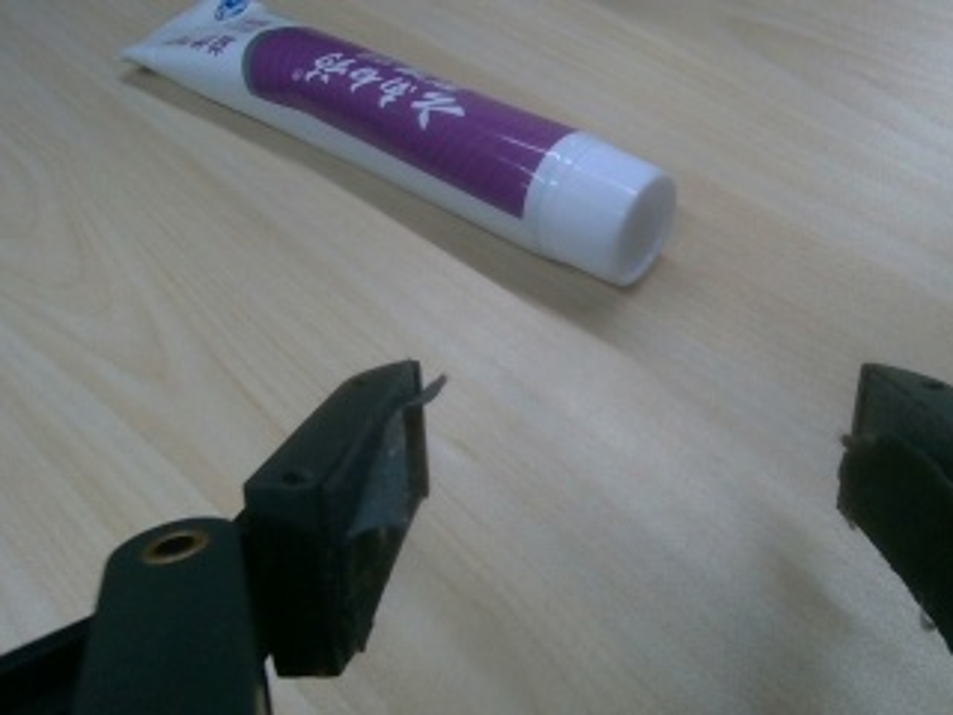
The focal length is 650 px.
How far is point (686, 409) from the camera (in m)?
0.140
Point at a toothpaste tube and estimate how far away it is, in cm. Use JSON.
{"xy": [543, 186], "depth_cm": 13.7}
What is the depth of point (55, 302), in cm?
17.1
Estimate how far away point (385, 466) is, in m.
0.080
